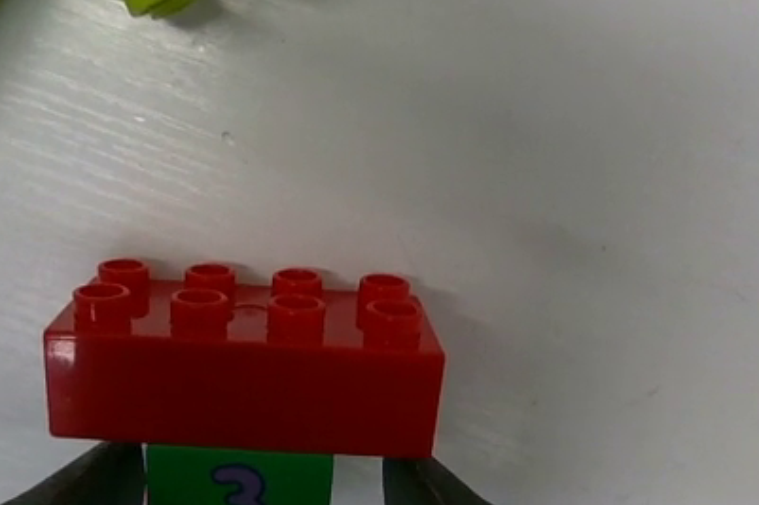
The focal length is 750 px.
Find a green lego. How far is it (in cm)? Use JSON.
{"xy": [207, 494], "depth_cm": 12.7}
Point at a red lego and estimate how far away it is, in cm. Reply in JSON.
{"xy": [207, 362], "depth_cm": 11.4}
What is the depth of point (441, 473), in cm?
11.8
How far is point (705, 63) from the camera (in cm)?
12.7
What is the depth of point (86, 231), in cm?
14.1
